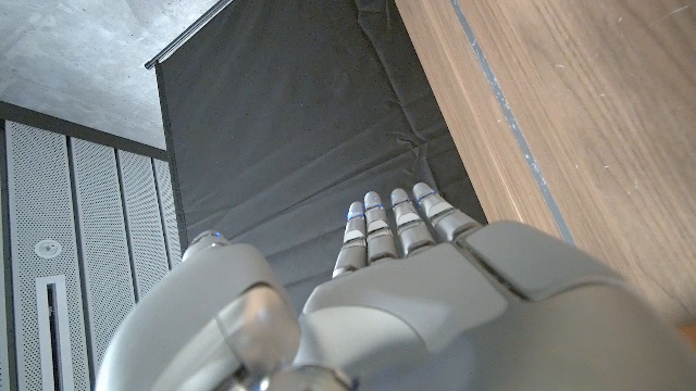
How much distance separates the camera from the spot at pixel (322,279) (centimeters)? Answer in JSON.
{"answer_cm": 62.1}
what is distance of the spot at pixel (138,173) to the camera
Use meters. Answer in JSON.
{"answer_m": 1.474}
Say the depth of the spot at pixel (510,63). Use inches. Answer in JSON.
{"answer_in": 10.3}
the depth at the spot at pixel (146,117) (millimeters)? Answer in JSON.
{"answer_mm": 1374}
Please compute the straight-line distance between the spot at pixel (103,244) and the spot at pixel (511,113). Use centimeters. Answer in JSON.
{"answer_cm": 170.1}
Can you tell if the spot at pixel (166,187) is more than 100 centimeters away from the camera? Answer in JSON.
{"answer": true}
